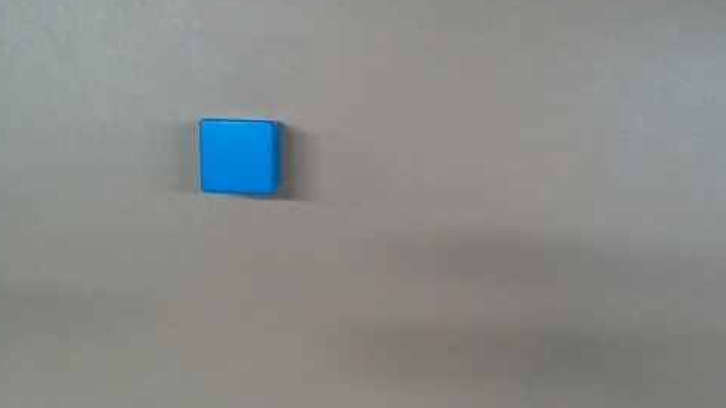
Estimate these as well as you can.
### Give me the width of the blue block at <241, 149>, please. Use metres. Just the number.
0.052

